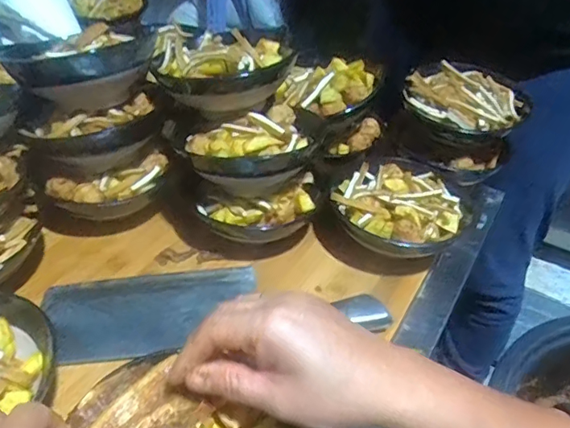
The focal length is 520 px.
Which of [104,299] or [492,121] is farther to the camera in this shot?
[492,121]

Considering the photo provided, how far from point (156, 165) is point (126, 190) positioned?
41 mm

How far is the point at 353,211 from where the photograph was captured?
466mm

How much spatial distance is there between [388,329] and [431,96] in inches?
11.14

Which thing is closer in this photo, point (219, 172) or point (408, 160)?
point (219, 172)

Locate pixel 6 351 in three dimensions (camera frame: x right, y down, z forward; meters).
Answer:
(-0.186, 0.092, 0.350)

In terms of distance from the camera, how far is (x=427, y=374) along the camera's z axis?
0.883 feet

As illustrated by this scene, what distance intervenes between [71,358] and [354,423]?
22.8 centimetres

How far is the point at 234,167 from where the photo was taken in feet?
1.430

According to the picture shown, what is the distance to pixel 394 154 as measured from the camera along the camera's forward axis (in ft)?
1.873

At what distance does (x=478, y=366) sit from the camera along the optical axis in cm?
117.1

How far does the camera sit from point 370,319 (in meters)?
0.405

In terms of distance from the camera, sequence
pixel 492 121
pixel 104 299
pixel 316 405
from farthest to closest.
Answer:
pixel 492 121
pixel 104 299
pixel 316 405

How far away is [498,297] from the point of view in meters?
1.012

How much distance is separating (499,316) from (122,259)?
84.8 cm

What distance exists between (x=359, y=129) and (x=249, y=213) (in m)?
0.229

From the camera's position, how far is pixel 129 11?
2.835 ft

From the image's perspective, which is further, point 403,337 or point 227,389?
point 403,337

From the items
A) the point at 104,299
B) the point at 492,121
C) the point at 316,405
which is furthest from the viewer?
the point at 492,121

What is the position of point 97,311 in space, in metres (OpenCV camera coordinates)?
(-0.149, 0.078, 0.418)

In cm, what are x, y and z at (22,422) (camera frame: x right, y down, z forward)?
(-11.3, 8.9, 22.5)

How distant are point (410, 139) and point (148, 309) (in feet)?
1.171

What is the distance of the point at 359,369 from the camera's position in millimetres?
250
